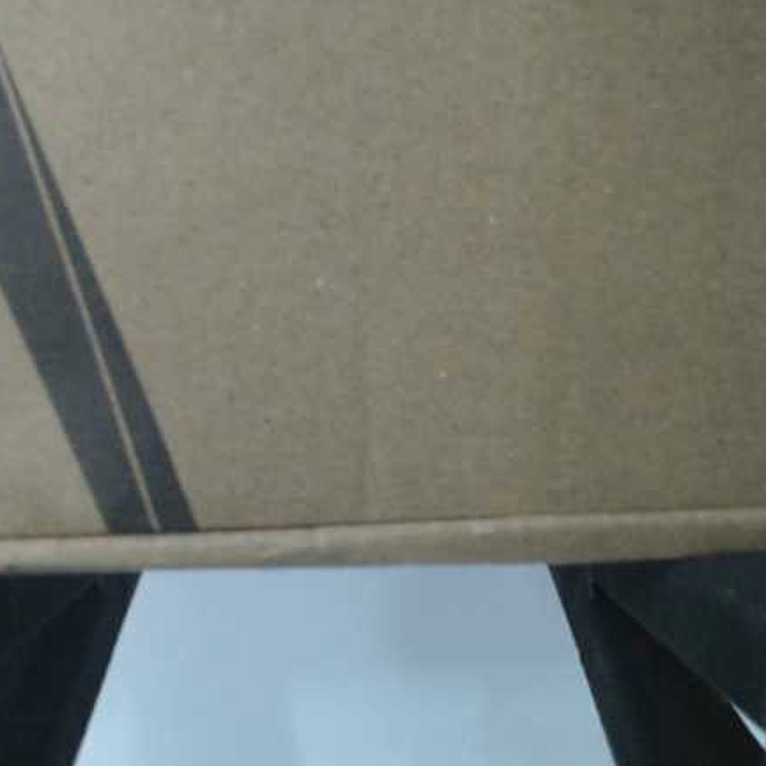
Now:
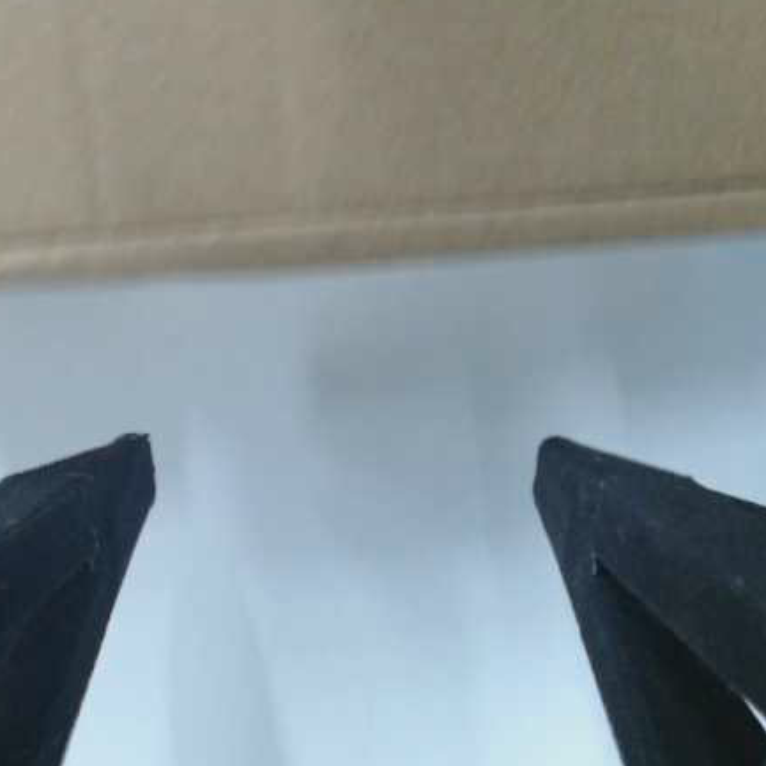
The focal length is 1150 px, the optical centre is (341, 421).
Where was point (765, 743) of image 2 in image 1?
on the gripper
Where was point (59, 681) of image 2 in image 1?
on the gripper
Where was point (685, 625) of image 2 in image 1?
on the gripper
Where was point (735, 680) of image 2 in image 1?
on the gripper
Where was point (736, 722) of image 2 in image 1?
on the gripper
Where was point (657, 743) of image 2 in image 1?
on the gripper
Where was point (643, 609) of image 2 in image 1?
on the gripper
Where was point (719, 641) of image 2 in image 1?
on the gripper
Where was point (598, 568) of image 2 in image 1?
on the gripper
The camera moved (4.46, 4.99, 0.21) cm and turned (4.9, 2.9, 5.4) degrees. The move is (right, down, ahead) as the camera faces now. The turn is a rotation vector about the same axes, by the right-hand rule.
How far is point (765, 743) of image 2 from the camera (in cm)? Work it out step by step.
Match in image 1: it moves with the camera, so can't triangulate
Estimated depth ≈ 11.8 cm
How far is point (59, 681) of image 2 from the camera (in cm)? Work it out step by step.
Match in image 1: it moves with the camera, so can't triangulate
Estimated depth ≈ 12.4 cm
